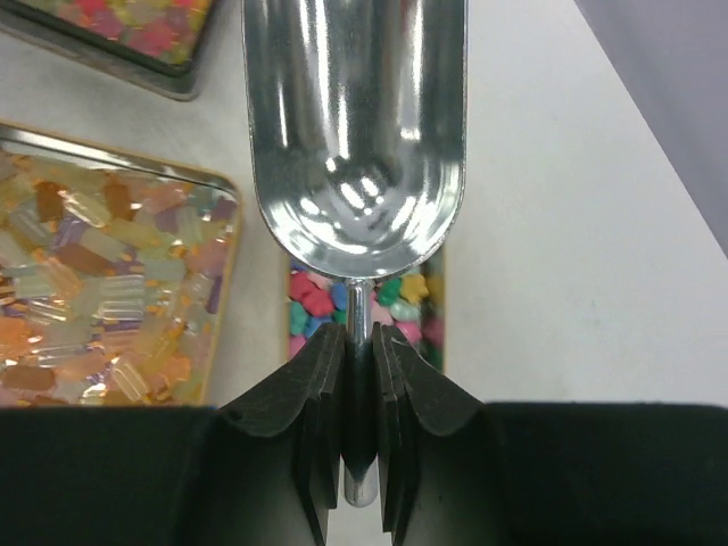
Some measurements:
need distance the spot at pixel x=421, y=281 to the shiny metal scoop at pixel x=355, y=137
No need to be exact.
roughly 9 in
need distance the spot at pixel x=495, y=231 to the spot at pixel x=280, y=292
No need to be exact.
roughly 8 in
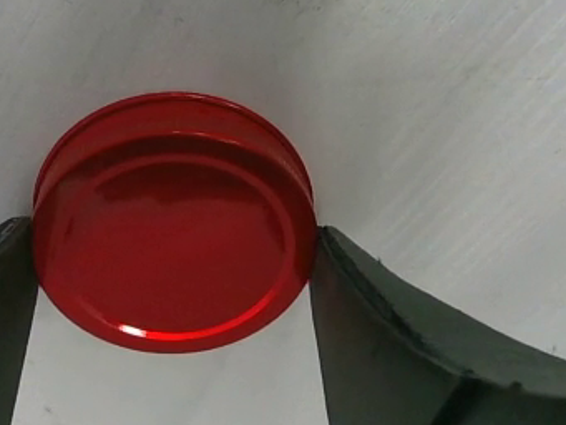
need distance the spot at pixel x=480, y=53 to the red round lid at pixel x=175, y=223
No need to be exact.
roughly 3 in
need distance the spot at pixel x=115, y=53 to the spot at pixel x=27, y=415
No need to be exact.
roughly 5 in
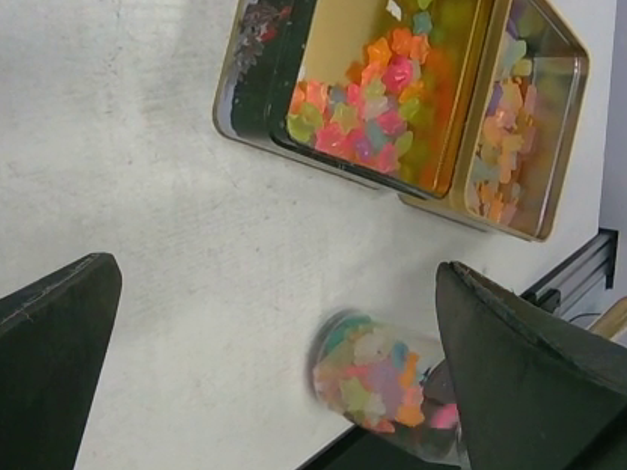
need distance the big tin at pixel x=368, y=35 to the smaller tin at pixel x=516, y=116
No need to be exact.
roughly 9 in
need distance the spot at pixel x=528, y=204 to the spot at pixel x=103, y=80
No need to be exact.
roughly 17 in
